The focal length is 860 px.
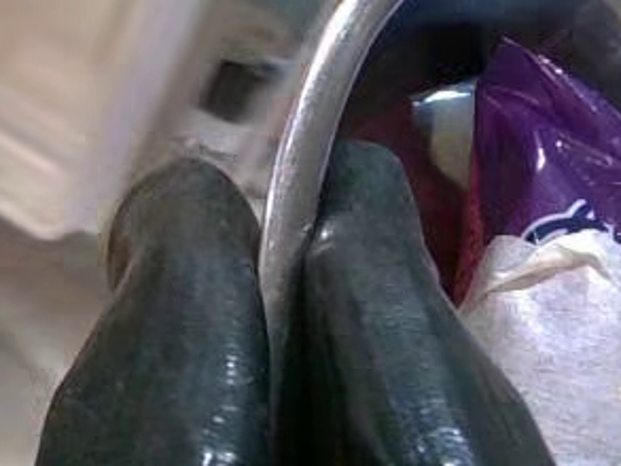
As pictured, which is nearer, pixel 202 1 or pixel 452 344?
pixel 452 344

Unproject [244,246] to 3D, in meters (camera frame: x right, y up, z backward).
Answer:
(-0.006, -0.001, -0.078)

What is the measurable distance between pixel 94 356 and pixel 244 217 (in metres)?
0.02

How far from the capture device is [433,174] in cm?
13.5

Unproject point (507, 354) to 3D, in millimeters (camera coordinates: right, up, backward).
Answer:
(22, -14, -104)

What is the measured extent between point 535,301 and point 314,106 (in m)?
0.04

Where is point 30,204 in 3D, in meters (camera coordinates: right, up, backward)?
(-0.283, 0.028, -0.843)

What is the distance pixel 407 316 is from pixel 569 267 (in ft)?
0.16

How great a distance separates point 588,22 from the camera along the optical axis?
15.1 cm

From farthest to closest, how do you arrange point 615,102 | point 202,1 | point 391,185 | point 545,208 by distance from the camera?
1. point 202,1
2. point 615,102
3. point 545,208
4. point 391,185

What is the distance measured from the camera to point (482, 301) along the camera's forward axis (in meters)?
0.11

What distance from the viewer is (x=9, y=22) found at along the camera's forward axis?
2.632 ft

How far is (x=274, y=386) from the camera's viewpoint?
73 mm

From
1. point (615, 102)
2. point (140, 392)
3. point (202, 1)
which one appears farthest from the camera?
point (202, 1)

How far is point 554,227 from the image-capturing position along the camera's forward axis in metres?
0.12

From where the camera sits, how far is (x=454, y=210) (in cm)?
13.2

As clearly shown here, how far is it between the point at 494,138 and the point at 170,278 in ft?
0.24

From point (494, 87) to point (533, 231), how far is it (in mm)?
31

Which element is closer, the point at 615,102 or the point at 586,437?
the point at 586,437

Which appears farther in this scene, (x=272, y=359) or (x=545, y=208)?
(x=545, y=208)

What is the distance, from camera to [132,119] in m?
0.80

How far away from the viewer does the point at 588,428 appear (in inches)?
3.97
